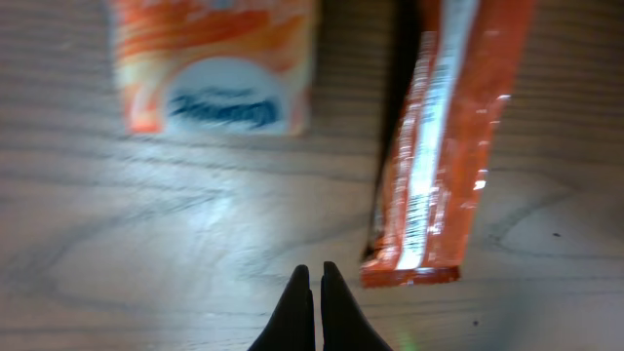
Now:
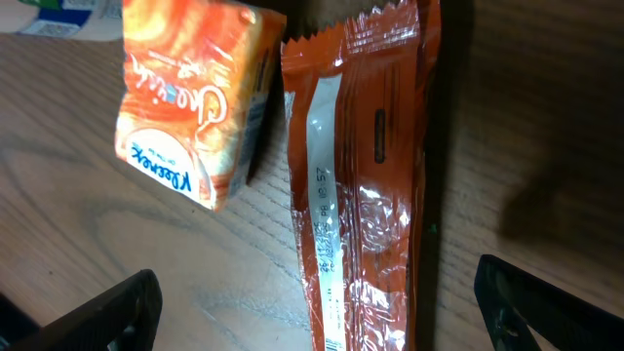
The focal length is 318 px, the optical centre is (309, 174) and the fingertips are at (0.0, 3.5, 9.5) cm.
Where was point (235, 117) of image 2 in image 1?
[312, 3]
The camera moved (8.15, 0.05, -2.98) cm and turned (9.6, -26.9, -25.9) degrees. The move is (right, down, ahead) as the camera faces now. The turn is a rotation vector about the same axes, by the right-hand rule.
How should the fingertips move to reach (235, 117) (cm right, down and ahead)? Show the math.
Same point in image 1: (312, 3)
Lens distortion: small
With the camera's turn undone = (312, 3) rotated by (-9.6, 26.9, 25.9) degrees = (538, 98)
Shift in x = 538 − 235 = 303 px
Pixels from centre = 538 − 309 = 229 px
Depth = (focal length × move right − pixels from centre × move ahead) / shift = (318 × 8.15 − 229 × (-2.98)) / 303 = (2591.7 − (-682.42)) / 303 = 3274.12 / 303 = 10.8 cm
Right of the camera = (x − centre x) × depth / focal length = (235 − 309) × 10.8 / 318 = -2.5 cm
Down from the camera = (y − centre y) × depth / focal length = (117 − 174) × 10.8 / 318 = -1.9 cm
From the fingertips = (right, down, depth) − fingertips = (-2.5, -1.9, 10.8) − (0.0, 3.5, 9.5) = (-2.5, -5.4, 1.3) cm
Would closing now pinch that exact spot? no
